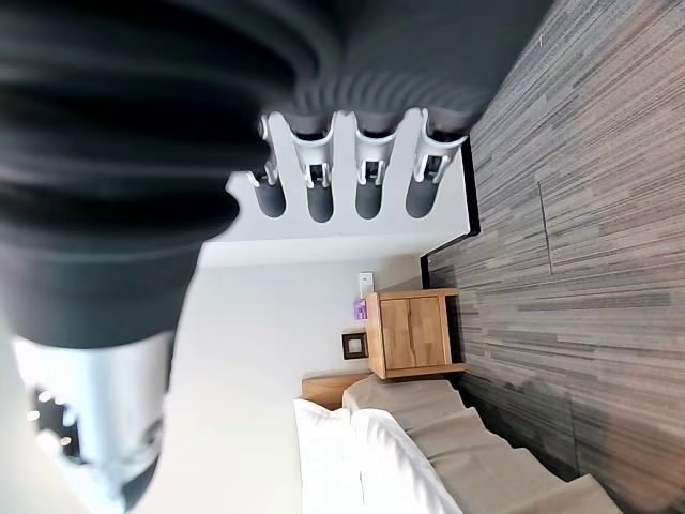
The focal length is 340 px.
- distance camera to the spot at (627, 91): 78.1 centimeters
- Euclidean the spot at (280, 328)–the spot at (423, 435): 96.2 centimeters
- distant one of the spot at (87, 246), the spot at (423, 435): The spot at (423, 435)
- the spot at (62, 268) z distance from camera: 7.3 centimeters
- which farther the spot at (185, 178) or the spot at (280, 328): The spot at (280, 328)
- the spot at (627, 330) range from camera: 82.4 centimeters
- direct distance the spot at (62, 268)–the spot at (627, 91): 112.2 centimeters
